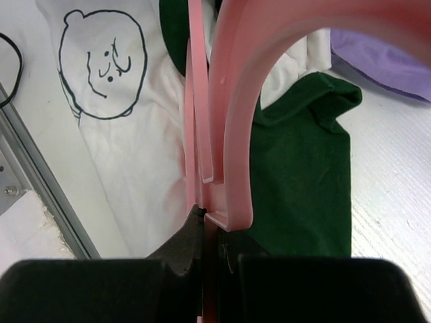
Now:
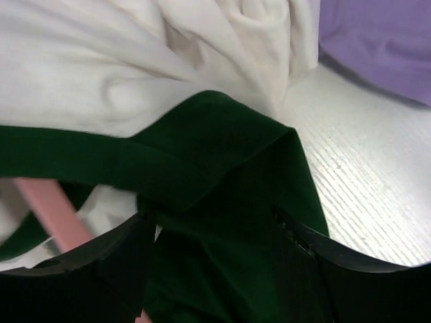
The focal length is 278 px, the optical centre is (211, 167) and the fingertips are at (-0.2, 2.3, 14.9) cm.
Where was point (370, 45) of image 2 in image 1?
[373, 53]
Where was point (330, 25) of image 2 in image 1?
[339, 39]
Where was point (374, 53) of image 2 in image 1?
[377, 59]
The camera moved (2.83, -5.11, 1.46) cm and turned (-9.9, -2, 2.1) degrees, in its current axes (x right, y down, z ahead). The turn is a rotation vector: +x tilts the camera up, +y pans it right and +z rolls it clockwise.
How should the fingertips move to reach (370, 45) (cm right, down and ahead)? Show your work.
Same point in image 1: (373, 53)
Lens distortion: small
With the camera's turn undone = (373, 53) rotated by (9.9, 2, -2.1) degrees = (397, -19)
Disparity in y = -19 − 45 = -64 px
Pixels from centre = -19 − 167 = -186 px
Depth = (focal length × move down − pixels from centre × move ahead) / disparity = (278 × (-5.11) − (-186) × 1.46) / (-64) = (-1420.58 − (-271.56)) / (-64) = -1149.02 / (-64) = 18.0 cm
Right of the camera = (x − centre x) × depth / focal length = (370 − 211) × 18.0 / 278 = 10.3 cm
Down from the camera = (y − centre y) × depth / focal length = (45 − 167) × 18.0 / 278 = -7.9 cm
From the fingertips = (right, down, depth) − fingertips = (10.3, -7.9, 18.0) − (-0.2, 2.3, 14.9) = (10.5, -10.2, 3.1) cm
Between the fingers? no
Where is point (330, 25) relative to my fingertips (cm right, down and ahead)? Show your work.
Same point in image 1: (339, 39)
Lens distortion: small
With the camera's turn undone = (339, 39) rotated by (9.9, 2, -2.1) degrees = (359, -34)
Disparity in y = -34 − 25 = -59 px
Pixels from centre = -34 − 167 = -201 px
Depth = (focal length × move down − pixels from centre × move ahead) / disparity = (278 × (-5.11) − (-201) × 1.46) / (-59) = (-1420.58 − (-293.46)) / (-59) = -1127.12 / (-59) = 19.1 cm
Right of the camera ≈ 8.3 cm
Down from the camera ≈ -9.9 cm
From the fingertips = (right, down, depth) − fingertips = (8.3, -9.9, 19.1) − (-0.2, 2.3, 14.9) = (8.5, -12.2, 4.2) cm
Between the fingers? no
